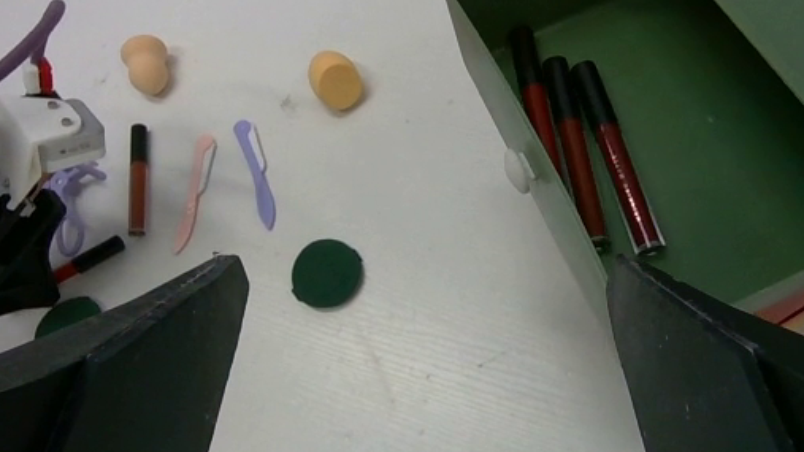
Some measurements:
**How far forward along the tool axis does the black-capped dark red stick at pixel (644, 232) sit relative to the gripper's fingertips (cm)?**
Only counting the approach direction, the black-capped dark red stick at pixel (644, 232) is forward of the fingertip plane by 8.0 cm.

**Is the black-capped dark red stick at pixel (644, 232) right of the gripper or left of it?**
In this image, the black-capped dark red stick at pixel (644, 232) sits on the gripper's right.

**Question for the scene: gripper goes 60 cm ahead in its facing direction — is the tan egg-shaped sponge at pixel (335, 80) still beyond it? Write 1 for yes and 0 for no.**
0

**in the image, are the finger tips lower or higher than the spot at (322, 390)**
In the image, the finger tips appear higher than the spot at (322, 390).

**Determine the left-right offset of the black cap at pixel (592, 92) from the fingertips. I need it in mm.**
Laterally, the black cap at pixel (592, 92) lies away from the gripper tips by 82 mm to the right.

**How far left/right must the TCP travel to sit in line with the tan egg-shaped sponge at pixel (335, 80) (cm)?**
The left/right displacement of the tan egg-shaped sponge at pixel (335, 80) relative to the tool tip is 7.2 cm to the left.

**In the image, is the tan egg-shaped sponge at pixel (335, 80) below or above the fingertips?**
The tan egg-shaped sponge at pixel (335, 80) appears above the fingertips in the image.

